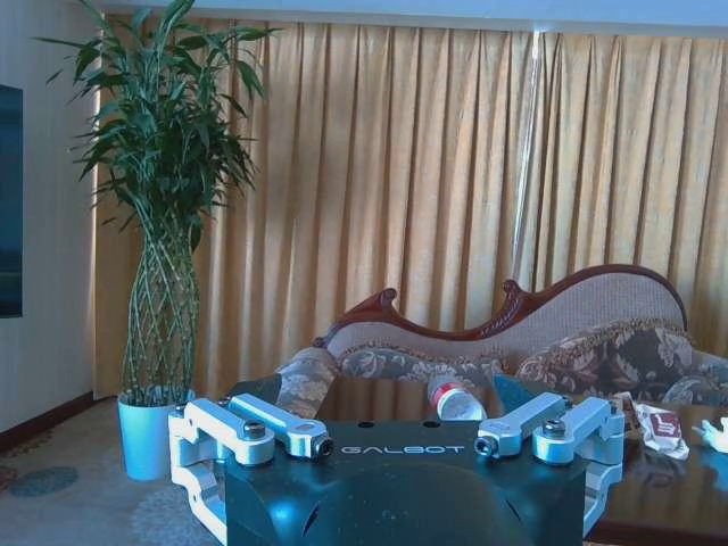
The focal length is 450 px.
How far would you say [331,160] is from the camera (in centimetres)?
262.2

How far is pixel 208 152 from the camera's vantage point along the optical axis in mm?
1794

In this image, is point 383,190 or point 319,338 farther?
point 383,190

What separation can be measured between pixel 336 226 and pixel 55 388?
1.813m

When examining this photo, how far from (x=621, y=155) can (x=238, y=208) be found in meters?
2.251

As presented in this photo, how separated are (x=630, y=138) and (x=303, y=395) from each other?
235.4 centimetres

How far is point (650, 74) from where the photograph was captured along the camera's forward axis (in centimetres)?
251.3

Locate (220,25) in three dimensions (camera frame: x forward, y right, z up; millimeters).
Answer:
(2576, -843, 1470)

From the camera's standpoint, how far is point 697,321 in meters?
2.565

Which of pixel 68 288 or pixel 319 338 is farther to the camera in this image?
pixel 68 288

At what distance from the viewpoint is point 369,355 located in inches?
72.86

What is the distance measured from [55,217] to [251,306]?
1142 millimetres

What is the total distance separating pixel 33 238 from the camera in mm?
2252

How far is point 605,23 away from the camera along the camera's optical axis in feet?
7.671

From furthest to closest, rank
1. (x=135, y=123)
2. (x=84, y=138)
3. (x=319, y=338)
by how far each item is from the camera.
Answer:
(x=84, y=138), (x=319, y=338), (x=135, y=123)

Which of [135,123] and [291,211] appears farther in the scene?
[291,211]

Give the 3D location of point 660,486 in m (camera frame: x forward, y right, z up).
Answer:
(0.565, 0.375, -0.264)

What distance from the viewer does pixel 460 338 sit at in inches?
81.81

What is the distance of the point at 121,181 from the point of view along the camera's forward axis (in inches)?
74.09

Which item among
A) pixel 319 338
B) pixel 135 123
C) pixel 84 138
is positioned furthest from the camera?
pixel 84 138

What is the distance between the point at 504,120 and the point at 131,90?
1.896 meters

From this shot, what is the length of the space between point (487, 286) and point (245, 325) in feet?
4.750

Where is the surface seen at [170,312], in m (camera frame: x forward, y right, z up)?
(2.028, -0.888, -0.151)
